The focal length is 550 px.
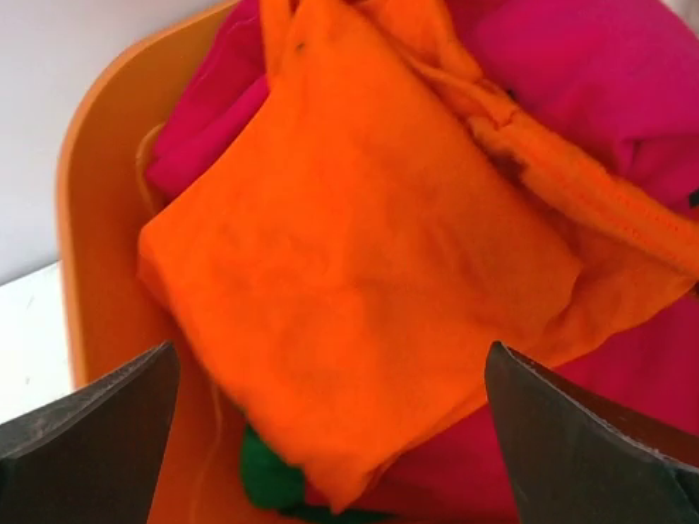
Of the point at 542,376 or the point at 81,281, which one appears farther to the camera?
the point at 81,281

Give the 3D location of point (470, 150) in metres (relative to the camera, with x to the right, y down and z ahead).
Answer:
(0.042, -0.038, 0.192)

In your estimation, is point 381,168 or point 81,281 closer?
point 381,168

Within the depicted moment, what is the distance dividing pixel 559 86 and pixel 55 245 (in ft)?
1.315

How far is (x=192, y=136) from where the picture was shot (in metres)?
0.290

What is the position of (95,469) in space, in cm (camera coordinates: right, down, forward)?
(-4.6, 3.8, 9.7)

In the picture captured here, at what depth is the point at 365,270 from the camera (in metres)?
0.221

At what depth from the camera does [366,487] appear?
0.246m

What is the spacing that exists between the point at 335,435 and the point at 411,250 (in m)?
0.088

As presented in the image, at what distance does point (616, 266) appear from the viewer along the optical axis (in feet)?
0.611

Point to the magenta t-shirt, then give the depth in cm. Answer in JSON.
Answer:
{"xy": [595, 71], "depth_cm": 20.2}

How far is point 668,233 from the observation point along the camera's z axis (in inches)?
6.82

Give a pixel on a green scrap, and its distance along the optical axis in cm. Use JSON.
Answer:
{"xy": [269, 473], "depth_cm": 29.8}

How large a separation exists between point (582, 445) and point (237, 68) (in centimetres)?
24.0

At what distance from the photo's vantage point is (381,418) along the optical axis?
222 millimetres

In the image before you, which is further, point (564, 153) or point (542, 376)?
point (564, 153)

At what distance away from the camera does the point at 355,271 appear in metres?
0.224

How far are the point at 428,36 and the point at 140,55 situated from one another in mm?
150

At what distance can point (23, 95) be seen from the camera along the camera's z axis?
291mm

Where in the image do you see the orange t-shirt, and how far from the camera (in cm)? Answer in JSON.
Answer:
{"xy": [352, 269], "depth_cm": 22.5}
